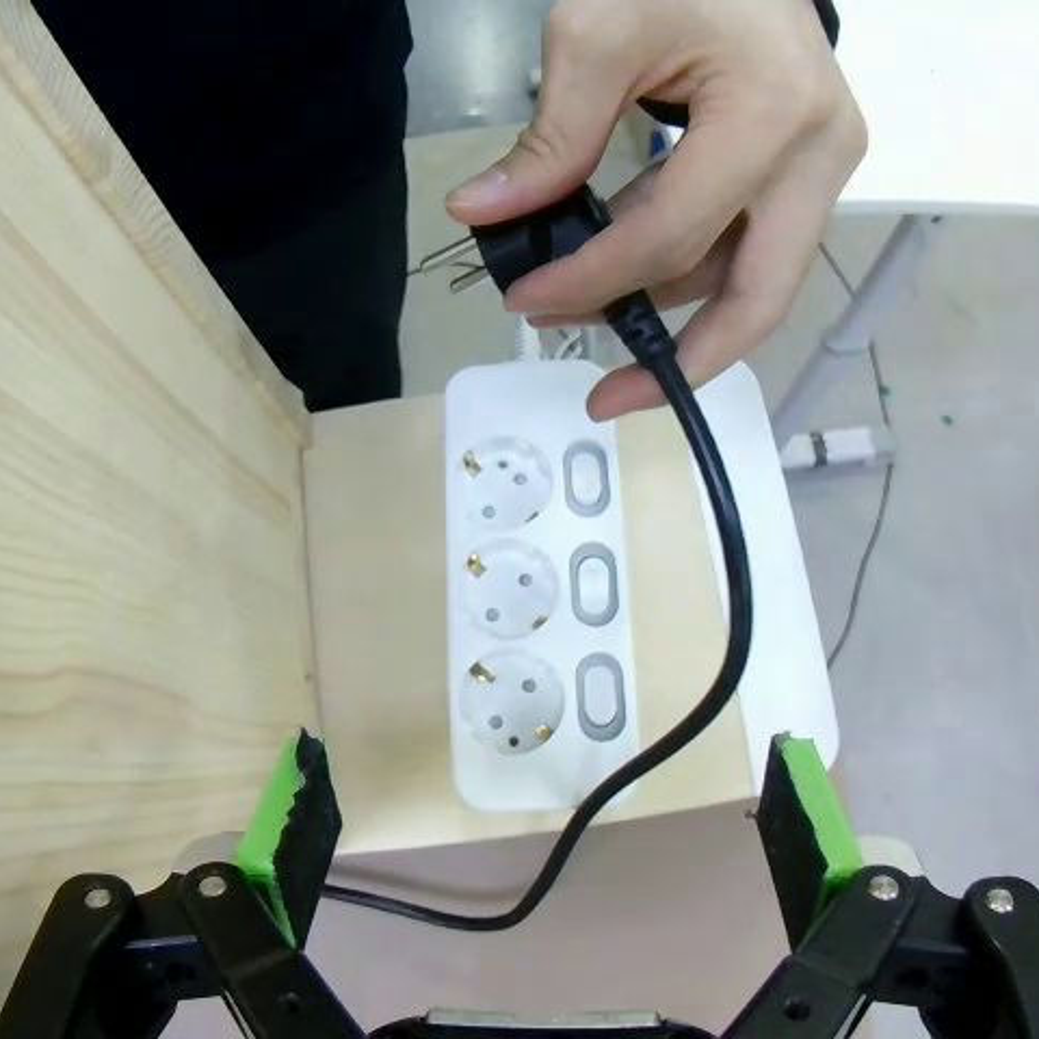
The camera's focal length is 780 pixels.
The estimated width of the white power strip at pixel column 542, row 650 is 0.07 metres.
The depth at the white power strip at pixel column 542, row 650 is 0.28 metres.
End to end, the white power strip at pixel column 542, row 650 spans about 0.17 metres.
